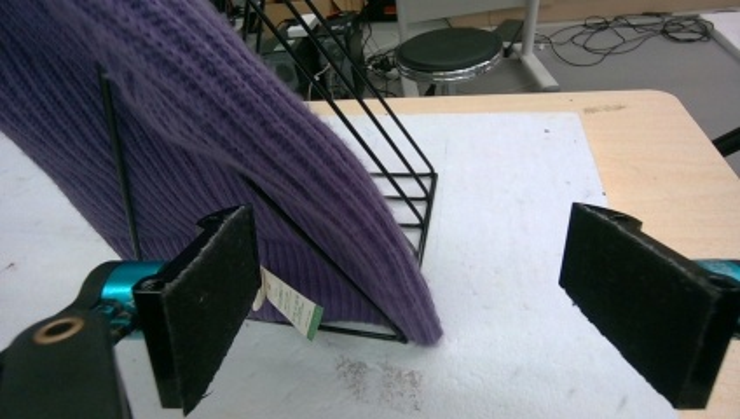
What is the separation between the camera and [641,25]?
2045 mm

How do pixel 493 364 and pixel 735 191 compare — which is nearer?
pixel 493 364

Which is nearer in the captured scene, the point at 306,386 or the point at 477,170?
the point at 306,386

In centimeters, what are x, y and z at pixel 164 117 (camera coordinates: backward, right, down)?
(-11.1, -6.0, -2.7)

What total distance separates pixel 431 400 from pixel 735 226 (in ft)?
0.870

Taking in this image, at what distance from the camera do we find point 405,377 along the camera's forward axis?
0.695 feet

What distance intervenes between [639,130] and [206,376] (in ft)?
1.457

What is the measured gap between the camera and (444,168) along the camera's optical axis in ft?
1.135

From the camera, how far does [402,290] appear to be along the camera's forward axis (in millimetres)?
179

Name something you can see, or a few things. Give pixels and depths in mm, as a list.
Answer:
- small white tag (290, 304): 213 mm

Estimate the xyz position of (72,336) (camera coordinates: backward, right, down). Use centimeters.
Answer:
(-5.6, -4.4, 1.9)

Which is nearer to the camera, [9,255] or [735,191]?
[735,191]

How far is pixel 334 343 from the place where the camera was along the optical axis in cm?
23.4

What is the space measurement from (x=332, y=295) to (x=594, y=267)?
165 millimetres

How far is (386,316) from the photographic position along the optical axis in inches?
8.39

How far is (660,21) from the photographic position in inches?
79.88

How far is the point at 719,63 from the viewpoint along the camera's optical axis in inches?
64.54

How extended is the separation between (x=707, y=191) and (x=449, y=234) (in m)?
0.220
